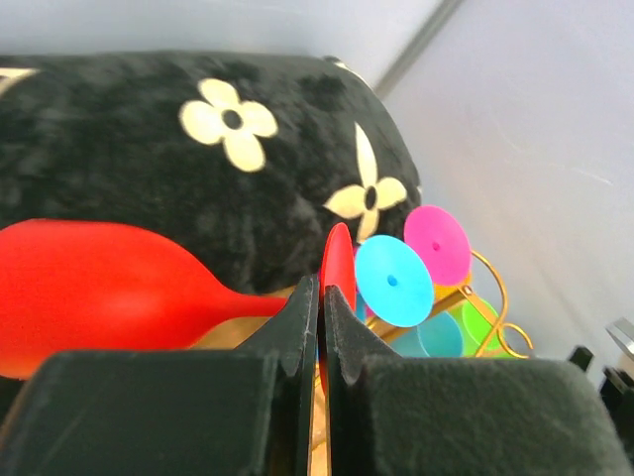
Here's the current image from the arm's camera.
> As seen in the photo, which lies farther from the camera: the point at column 606, row 207 or the point at column 285, row 147?
point at column 606, row 207
> As seen in the photo, which lies farther from the camera: the point at column 478, row 192 or the point at column 279, row 72?
point at column 478, row 192
> As seen in the photo, which lies farther from the camera: the point at column 89, row 284 or the point at column 82, row 190?
point at column 82, row 190
> So how far is the point at column 213, row 293 from the point at column 285, row 147? Answer in inches.
11.8
> The point at column 213, row 293 — depth? Answer in inches.
7.0
